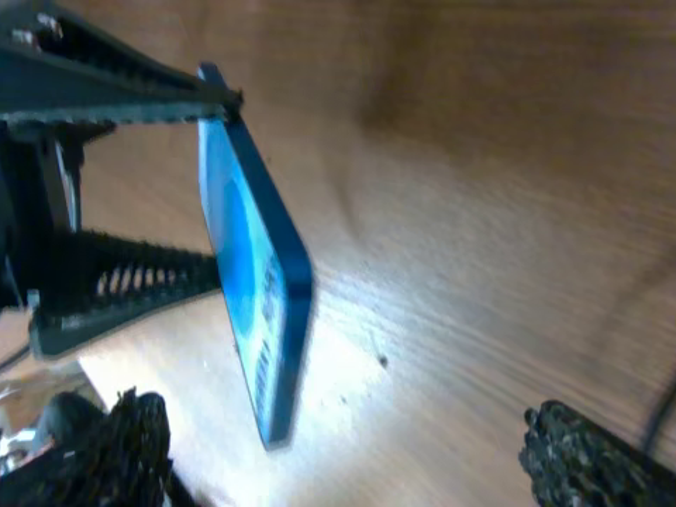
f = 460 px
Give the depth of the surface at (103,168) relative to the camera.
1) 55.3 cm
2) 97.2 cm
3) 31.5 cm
1
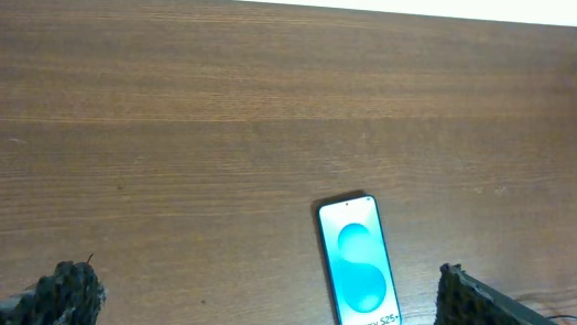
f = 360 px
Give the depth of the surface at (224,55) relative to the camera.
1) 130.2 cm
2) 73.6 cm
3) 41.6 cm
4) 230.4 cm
3
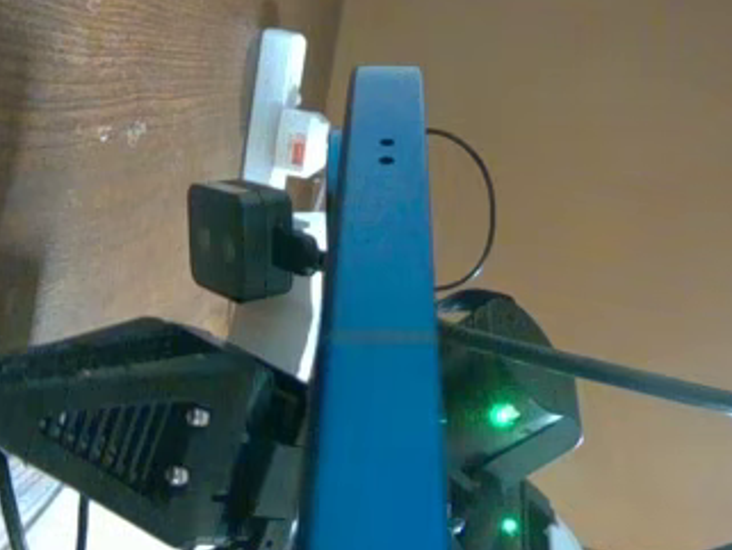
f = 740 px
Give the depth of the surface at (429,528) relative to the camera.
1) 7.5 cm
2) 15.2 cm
1
